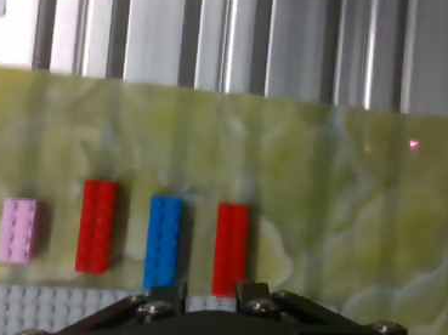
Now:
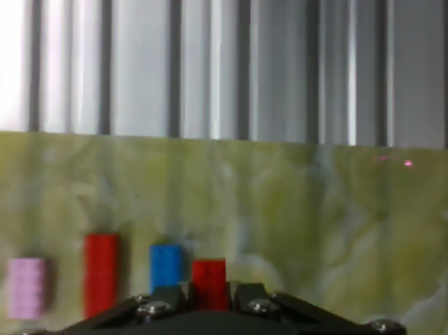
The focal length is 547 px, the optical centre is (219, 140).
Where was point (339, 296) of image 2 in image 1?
[341, 262]
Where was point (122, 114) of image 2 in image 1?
[133, 57]
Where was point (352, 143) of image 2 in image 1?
[366, 107]
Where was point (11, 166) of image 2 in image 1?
[12, 104]
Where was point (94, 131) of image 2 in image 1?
[102, 74]
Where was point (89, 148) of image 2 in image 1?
[96, 91]
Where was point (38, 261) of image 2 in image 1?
[33, 203]
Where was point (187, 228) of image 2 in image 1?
[190, 182]
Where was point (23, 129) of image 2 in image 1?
[30, 66]
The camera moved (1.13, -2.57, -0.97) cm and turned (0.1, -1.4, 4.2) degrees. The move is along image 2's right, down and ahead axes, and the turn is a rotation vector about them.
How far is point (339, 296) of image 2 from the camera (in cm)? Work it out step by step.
Match in image 1: (341, 262)
Lens distortion: small
With the camera's turn undone = (341, 262) rotated by (-0.1, 1.4, -4.2) degrees = (364, 254)
Disparity in y = 254 - 296 = -42 px
Pixels from centre = 254 - 140 = 114 px
Depth = (focal length * move down - pixels from centre * move ahead) / disparity = (547 * (-2.57) - 114 * (-0.97)) / (-42) = (-1405.79 - (-110.58)) / (-42) = -1295.21 / (-42) = 30.8 cm
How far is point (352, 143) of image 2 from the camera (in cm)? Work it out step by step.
Match in image 1: (366, 107)
Lens distortion: small
With the camera's turn undone = (366, 107) rotated by (-0.1, 1.4, -4.2) degrees = (378, 96)
Disparity in y = 96 - 143 = -47 px
Pixels from centre = 96 - 140 = -44 px
Depth = (focal length * move down - pixels from centre * move ahead) / disparity = (547 * (-2.57) - (-44) * (-0.97)) / (-47) = (-1405.79 - 42.68) / (-47) = -1448.47 / (-47) = 30.8 cm
